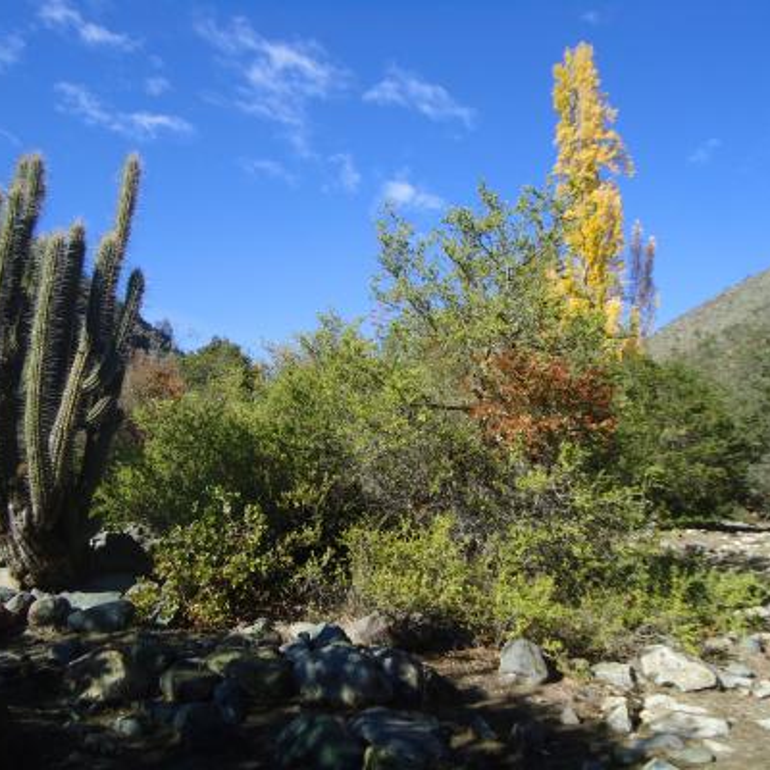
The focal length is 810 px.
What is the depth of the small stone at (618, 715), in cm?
448.8
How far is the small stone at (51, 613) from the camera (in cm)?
662.1
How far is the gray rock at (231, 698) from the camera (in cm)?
461.3
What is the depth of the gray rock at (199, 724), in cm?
425.0
